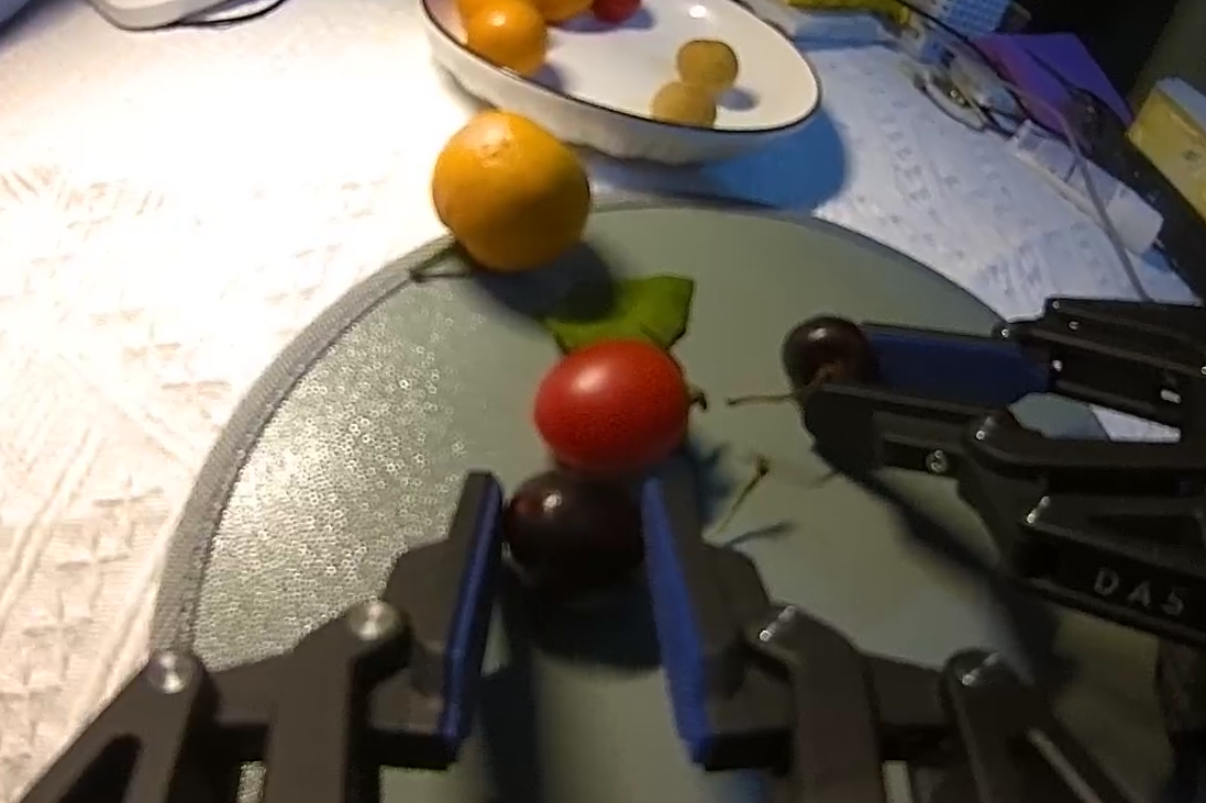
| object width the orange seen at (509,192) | 3.6 cm |
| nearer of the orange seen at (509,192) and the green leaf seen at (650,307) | the orange |
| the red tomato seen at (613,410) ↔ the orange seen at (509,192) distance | 6.0 cm |
